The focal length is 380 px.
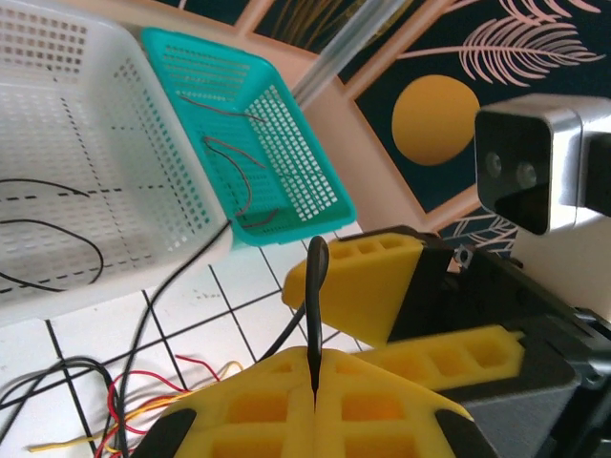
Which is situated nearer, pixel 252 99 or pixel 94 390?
pixel 94 390

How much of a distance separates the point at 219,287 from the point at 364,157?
0.503m

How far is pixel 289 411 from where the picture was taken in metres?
0.064

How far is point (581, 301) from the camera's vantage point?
0.469 ft

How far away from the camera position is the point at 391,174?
32.81 inches

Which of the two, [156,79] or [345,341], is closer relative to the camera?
[156,79]

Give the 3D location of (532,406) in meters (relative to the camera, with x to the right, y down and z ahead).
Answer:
(0.057, 0.044, 0.094)

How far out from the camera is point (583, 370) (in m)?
0.100

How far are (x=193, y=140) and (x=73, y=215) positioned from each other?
161mm

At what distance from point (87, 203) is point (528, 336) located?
1.530 feet

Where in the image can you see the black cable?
(316, 286)

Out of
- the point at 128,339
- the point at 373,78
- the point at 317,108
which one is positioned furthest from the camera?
the point at 317,108

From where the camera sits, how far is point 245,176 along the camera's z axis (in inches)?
23.37

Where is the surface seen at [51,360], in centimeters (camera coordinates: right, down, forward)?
(-23.6, 12.1, 35.0)

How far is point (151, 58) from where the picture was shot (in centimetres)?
49.2

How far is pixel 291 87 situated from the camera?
91.1 cm

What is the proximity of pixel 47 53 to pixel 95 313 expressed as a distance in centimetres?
32.1

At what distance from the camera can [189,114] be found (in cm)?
63.6
